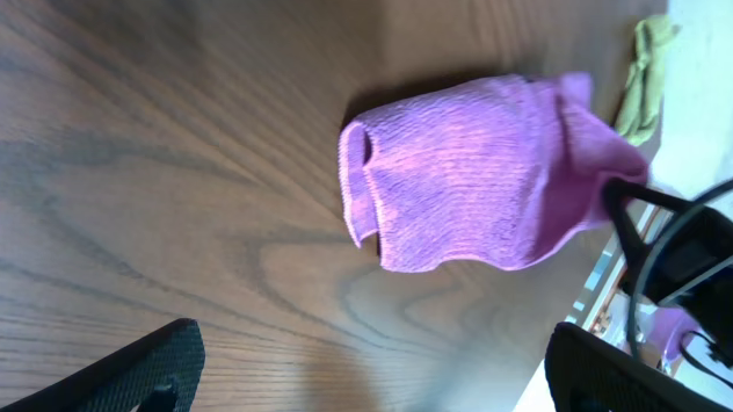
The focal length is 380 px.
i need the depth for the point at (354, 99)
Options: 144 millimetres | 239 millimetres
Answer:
239 millimetres
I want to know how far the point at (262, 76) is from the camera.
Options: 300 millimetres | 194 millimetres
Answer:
194 millimetres
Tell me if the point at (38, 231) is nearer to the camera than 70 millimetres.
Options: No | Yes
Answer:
No
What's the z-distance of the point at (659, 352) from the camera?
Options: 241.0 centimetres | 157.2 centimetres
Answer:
157.2 centimetres
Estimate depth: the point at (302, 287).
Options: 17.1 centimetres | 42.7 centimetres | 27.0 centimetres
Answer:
27.0 centimetres
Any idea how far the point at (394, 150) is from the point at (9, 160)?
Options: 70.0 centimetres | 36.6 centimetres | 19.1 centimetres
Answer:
19.1 centimetres
